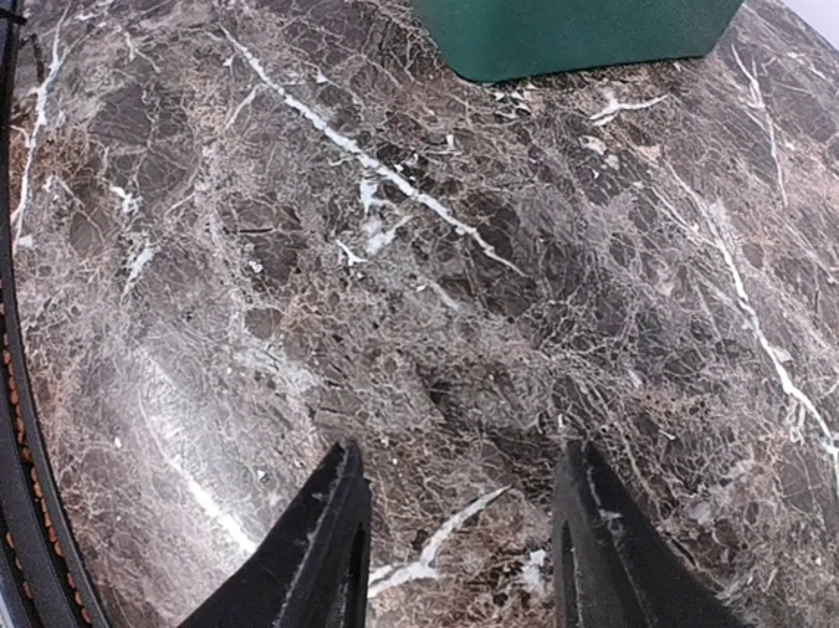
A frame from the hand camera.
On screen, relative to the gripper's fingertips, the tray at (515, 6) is higher.
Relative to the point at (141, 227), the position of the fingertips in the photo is lower.
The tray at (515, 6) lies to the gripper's right.
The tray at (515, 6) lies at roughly 23 cm from the camera.
